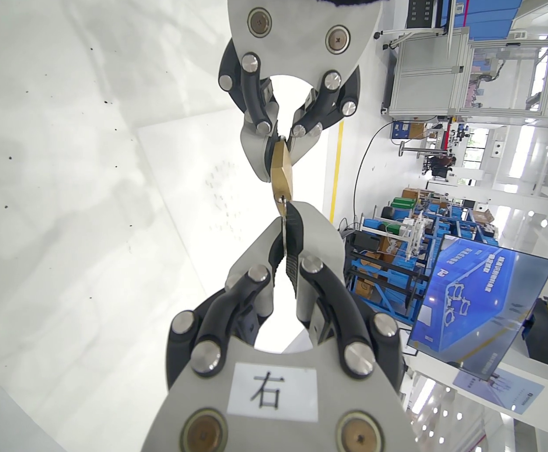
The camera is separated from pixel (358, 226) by 3.08 meters.
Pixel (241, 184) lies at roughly 0.33 meters from the camera.
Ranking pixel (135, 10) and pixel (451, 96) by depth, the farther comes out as pixel (451, 96).
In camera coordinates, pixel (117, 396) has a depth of 0.28 meters.
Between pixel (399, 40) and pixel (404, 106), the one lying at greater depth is pixel (404, 106).
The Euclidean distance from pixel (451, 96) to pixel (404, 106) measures 0.52 meters.
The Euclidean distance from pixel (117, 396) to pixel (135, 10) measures 0.47 meters.
